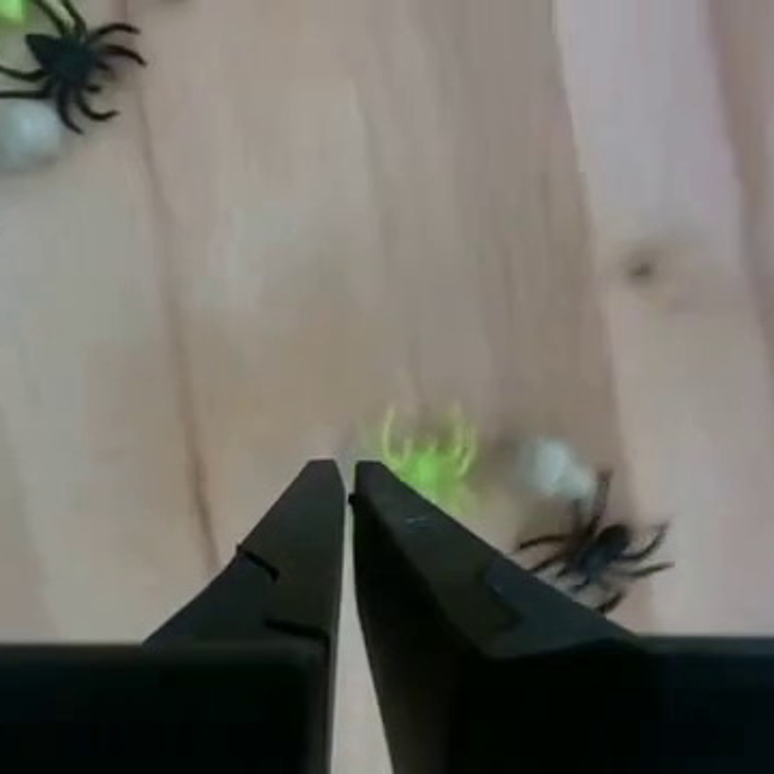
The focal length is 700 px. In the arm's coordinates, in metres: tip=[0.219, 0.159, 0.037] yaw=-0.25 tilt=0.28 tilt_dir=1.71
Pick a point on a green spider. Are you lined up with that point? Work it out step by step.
Green spider: pixel (433, 469)
Going straight down, the gripper lands at: (361, 448)
Offset right in the picture ≈ 0.016 m
Offset up in the picture ≈ -0.004 m
Picture right, in the arm's axes = (cos(yaw), sin(yaw)) = (cos(-0.25), sin(-0.25)) = (0.969, -0.247)
Picture up, in the arm's axes = (-sin(yaw), cos(yaw)) = (0.247, 0.969)
Move = offset right × picture right + offset up × picture up = 0.016 × (0.969, -0.247) + (-0.004) × (0.247, 0.969) = (0.015, -0.008) m
Goal = tip + move = (0.219, 0.159) + (0.015, -0.008) = (0.234, 0.151) m
Distance to move = √(0.015² + (-0.008)²) = 0.017 m
Lined up (within 0.02 m)? 0.017 < 0.02, so yes
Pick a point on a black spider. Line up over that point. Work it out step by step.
Black spider: pixel (74, 54)
Going straight down, the gripper lands at: (361, 448)
Offset right in the picture ≈ -0.061 m
Offset up in the picture ≈ 0.084 m
Picture right, in the arm's axes = (cos(yaw), sin(yaw)) = (cos(-0.25), sin(-0.25)) = (0.969, -0.247)
Picture up, in the arm's axes = (-sin(yaw), cos(yaw)) = (0.247, 0.969)
Move = offset right × picture right + offset up × picture up = -0.061 × (0.969, -0.247) + 0.084 × (0.247, 0.969) = (-0.038, 0.096) m
Goal = tip + move = (0.219, 0.159) + (-0.038, 0.096) = (0.181, 0.255) m
Distance to move = √((-0.038)² + 0.096²) = 0.103 m
Lined up before moving (within 0.02 m)? 0.103 ≥ 0.02, so no
